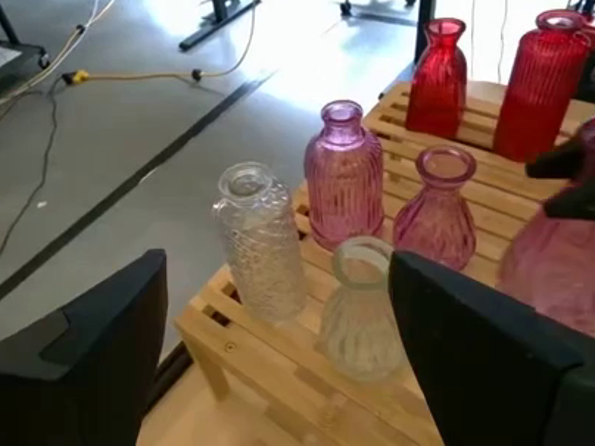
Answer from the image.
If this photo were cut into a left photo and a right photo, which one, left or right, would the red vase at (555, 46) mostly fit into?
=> right
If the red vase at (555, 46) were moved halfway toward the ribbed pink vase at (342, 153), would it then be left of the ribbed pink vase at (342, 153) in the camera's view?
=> no
